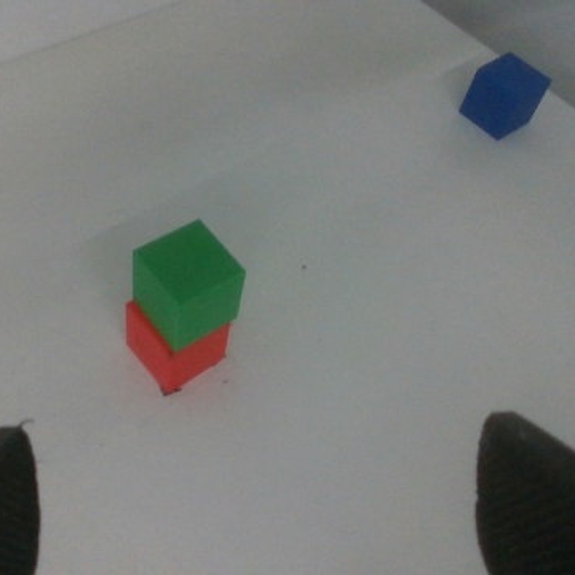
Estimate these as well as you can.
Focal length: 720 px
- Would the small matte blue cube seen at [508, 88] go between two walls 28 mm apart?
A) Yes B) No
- B)
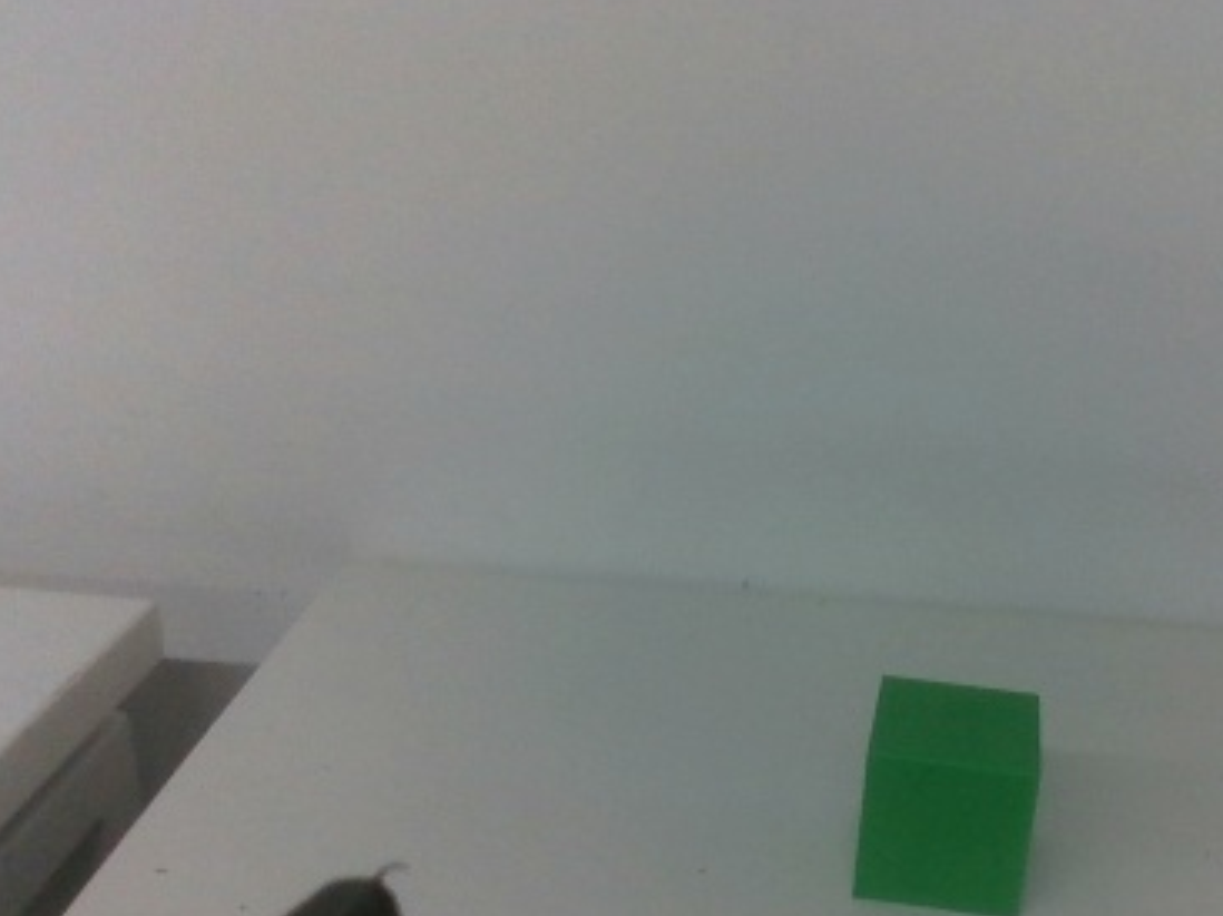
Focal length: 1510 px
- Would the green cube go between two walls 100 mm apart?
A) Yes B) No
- A)
